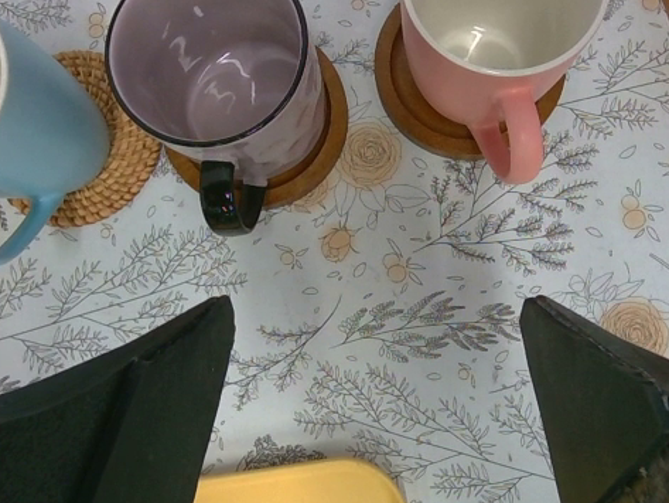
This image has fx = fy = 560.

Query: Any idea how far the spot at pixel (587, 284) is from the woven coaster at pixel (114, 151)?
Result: 28.6 centimetres
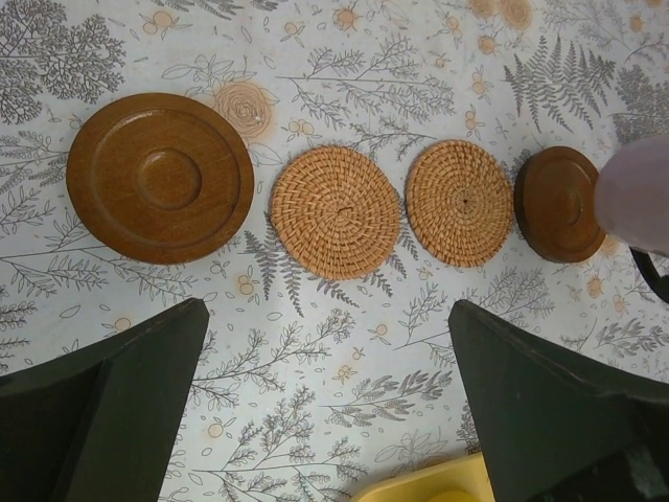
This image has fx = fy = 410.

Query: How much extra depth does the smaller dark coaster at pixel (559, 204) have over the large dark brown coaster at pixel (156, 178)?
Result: 12.0 centimetres
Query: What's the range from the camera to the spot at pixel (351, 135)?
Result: 31.2 centimetres
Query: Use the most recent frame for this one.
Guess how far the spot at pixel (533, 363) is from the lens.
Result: 8.9 centimetres
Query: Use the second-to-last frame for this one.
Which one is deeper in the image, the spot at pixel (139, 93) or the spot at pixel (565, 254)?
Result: the spot at pixel (565, 254)
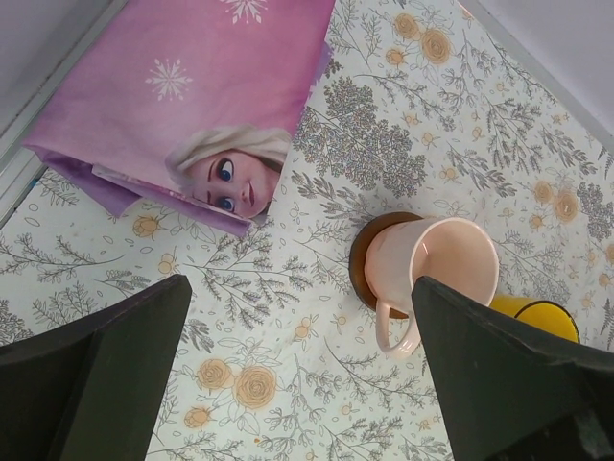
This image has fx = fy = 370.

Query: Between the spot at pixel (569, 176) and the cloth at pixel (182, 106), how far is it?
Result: 46.8 centimetres
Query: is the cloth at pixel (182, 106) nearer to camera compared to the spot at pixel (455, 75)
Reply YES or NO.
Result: YES
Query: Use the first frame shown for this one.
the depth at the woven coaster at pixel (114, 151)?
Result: 33.6 centimetres
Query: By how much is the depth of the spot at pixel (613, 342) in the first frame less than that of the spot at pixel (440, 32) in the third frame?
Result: 30.9 centimetres
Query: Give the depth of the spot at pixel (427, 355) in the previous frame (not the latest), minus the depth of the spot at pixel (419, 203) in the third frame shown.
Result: -8.0 centimetres
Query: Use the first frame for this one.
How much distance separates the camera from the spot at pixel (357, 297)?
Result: 31.7 centimetres
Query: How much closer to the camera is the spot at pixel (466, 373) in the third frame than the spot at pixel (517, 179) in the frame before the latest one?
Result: 26.4 centimetres
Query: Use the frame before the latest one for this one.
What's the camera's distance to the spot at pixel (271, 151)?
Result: 28.9 centimetres
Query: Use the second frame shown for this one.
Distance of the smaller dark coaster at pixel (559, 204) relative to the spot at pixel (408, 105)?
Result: 17.2 centimetres
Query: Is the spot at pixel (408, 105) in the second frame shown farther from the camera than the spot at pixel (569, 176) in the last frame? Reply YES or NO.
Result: NO
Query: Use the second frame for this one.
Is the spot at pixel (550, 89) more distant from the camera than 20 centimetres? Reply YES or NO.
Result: YES
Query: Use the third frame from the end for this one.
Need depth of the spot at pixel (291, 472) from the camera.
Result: 30.7 centimetres
